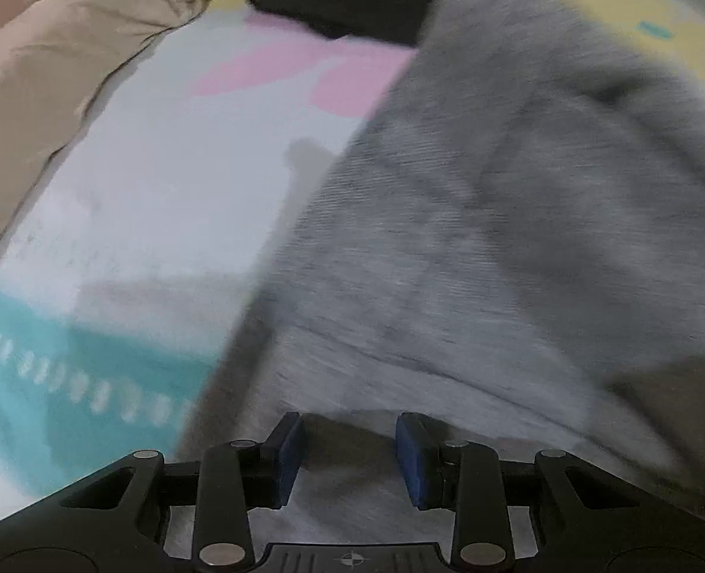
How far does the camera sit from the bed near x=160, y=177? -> It's roughly 27.7 centimeters from the lens.
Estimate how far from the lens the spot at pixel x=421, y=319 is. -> Maybe 17.4 centimeters.
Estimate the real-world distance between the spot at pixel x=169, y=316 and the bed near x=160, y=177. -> Approximately 11.4 centimeters.
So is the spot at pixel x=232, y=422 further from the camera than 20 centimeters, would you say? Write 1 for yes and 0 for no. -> 0
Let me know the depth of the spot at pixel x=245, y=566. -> It's about 5.7 centimeters away.
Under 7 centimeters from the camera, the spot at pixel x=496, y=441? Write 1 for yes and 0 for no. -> 0
